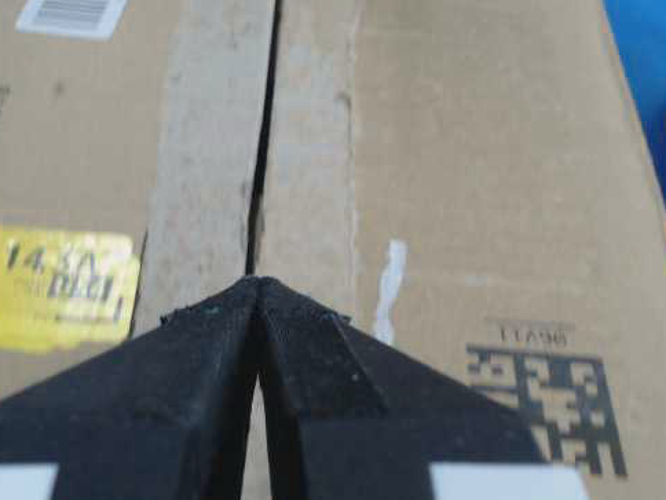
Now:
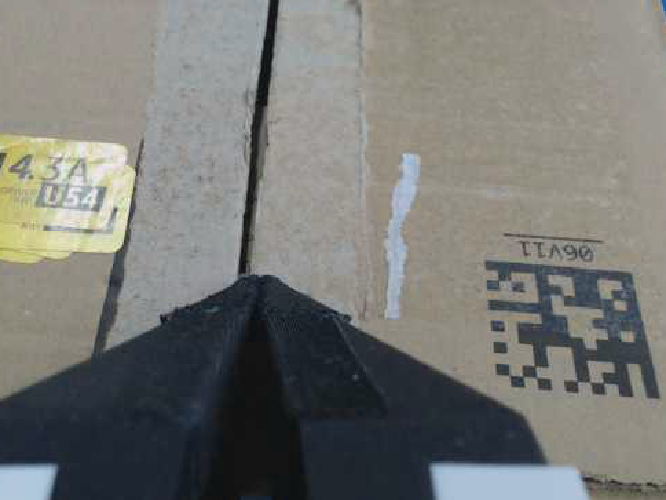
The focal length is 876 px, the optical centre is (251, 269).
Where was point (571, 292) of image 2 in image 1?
[546, 376]
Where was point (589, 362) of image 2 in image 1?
[562, 441]
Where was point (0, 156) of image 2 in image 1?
[14, 249]
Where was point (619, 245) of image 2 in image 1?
[590, 333]
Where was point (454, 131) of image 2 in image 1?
[436, 224]
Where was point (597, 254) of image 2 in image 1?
[570, 340]
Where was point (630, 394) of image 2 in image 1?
[600, 471]
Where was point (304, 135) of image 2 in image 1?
[297, 229]
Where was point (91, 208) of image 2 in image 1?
[99, 298]
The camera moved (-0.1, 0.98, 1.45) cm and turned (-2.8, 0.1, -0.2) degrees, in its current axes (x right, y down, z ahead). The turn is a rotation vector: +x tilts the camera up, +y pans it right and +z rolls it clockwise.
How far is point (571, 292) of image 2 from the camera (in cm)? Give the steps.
In image 1: (546, 376)
Lens distortion: small
Without the rotation = (546, 376) rotated by (2.8, -0.1, 0.2) degrees = (543, 334)
Parallax in y = 334 − 292 = 42 px
Pixels from centre = 334 − 269 = 65 px
Depth = (focal length × move down − pixels from centre × move ahead) ÷ parallax = (876 × 0.98 − 65 × 1.45) ÷ 42 = (858.48 − 94.25) ÷ 42 = 764.23 ÷ 42 = 18.2 cm
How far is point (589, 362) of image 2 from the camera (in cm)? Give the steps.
In image 1: (562, 441)
Lens distortion: small
Without the rotation = (562, 441) rotated by (2.8, -0.1, 0.2) degrees = (557, 398)
Parallax in y = 398 − 362 = 36 px
Pixels from centre = 398 − 269 = 129 px
Depth = (focal length × move down − pixels from centre × move ahead) ÷ parallax = (876 × 0.98 − 129 × 1.45) ÷ 36 = (858.48 − 187.05) ÷ 36 = 671.43 ÷ 36 = 18.7 cm
